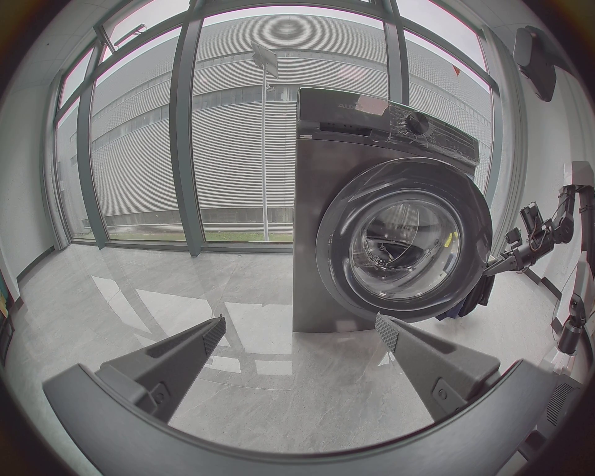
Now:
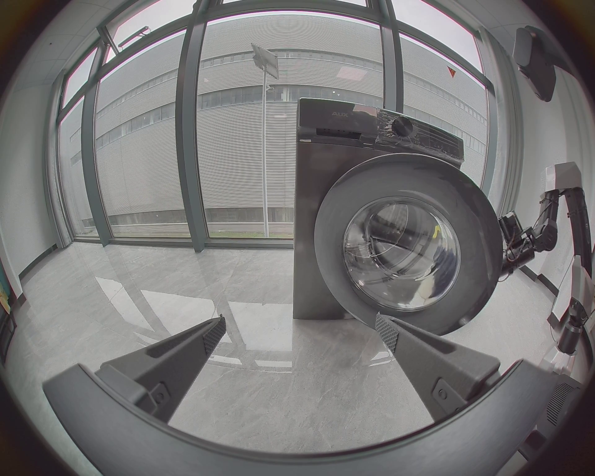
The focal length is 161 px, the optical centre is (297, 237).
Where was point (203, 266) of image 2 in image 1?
[199, 271]
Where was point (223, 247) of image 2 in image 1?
[220, 251]
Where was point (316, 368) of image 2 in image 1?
[317, 385]
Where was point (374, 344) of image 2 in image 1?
[378, 358]
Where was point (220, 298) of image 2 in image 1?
[216, 307]
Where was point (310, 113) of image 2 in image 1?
[312, 105]
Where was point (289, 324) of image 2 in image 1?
[288, 337]
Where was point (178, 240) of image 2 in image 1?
[174, 243]
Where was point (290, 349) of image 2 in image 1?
[289, 364]
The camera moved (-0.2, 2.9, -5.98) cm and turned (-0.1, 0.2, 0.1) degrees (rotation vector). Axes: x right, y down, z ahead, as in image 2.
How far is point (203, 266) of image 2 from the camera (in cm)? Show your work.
Same point in image 1: (199, 271)
Lens distortion: too large to triangulate
Estimated depth ≈ 106.1 cm
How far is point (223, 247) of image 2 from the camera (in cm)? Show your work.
Same point in image 1: (220, 251)
Lens distortion: small
With the camera's turn undone = (220, 251) rotated by (0.1, -0.2, -0.1) degrees = (219, 251)
Parallax in x = 219 - 223 = -4 px, too small to triangulate
Estimated depth ≈ 130.7 cm
